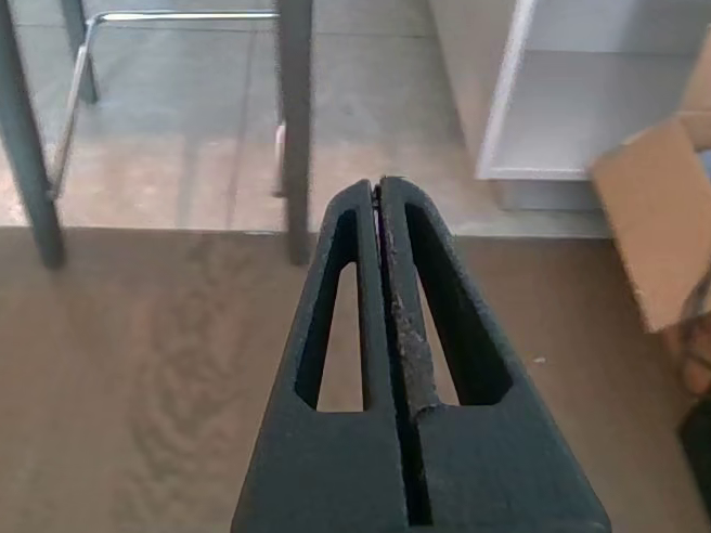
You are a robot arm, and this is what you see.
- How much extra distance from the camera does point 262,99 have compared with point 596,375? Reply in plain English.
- Point 262,99 sits 363 millimetres further back.
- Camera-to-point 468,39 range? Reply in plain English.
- 1031 millimetres from the camera.
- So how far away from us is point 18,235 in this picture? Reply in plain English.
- It's roughly 990 millimetres from the lens.
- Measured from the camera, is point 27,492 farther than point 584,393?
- No.
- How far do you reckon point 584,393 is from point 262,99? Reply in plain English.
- That's roughly 748 millimetres.
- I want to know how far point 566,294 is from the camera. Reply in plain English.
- 982 millimetres or so.
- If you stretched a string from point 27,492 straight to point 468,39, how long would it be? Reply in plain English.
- I'd say 830 millimetres.
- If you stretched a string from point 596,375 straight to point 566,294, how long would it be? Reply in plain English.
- Just about 131 millimetres.
